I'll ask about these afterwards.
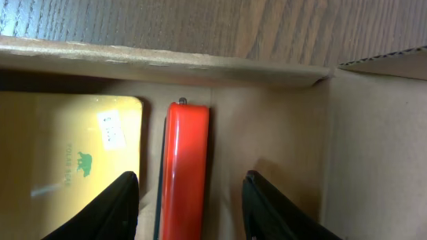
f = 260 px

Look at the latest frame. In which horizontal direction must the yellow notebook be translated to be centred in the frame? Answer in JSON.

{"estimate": "right"}

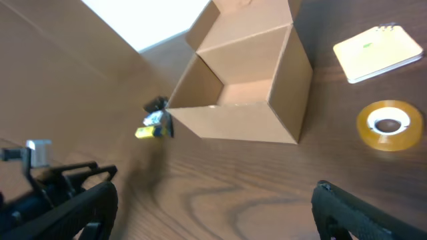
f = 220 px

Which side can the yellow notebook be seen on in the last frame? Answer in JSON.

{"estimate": "right"}

